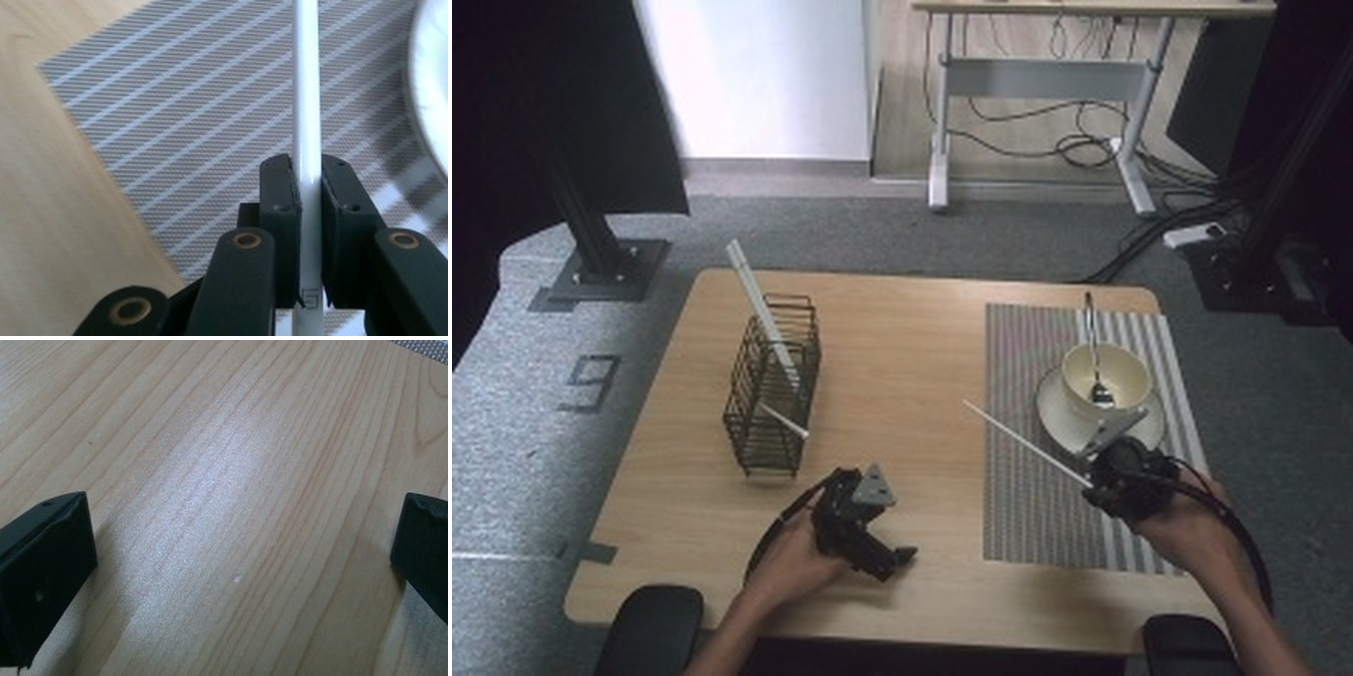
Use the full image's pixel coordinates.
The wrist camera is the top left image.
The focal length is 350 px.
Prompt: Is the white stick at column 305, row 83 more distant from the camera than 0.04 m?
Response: Yes.

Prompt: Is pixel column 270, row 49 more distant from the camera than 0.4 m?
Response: No.

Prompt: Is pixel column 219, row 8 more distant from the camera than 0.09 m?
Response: Yes.

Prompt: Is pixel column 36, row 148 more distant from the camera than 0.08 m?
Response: Yes.

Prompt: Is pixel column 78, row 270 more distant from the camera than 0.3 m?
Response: No.

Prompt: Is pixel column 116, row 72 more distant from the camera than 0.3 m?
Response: No.

